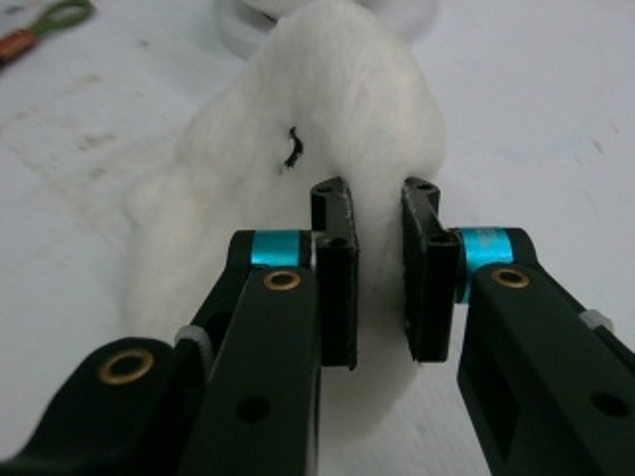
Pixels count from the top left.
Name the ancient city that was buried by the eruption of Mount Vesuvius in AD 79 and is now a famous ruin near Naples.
Pompeii

Could you estimate how far the surface at (18, 437) is from the camera?
0.153 m

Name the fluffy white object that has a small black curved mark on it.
a plush toy

The spot located at (612, 127) closer than 0.15 m to the lens?
no

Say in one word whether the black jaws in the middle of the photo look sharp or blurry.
Sharp

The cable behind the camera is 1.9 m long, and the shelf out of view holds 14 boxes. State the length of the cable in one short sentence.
The cable is 1.9 m long.

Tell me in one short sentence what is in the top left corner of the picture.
It is part of an object with a green loop and a copper-coloured section.

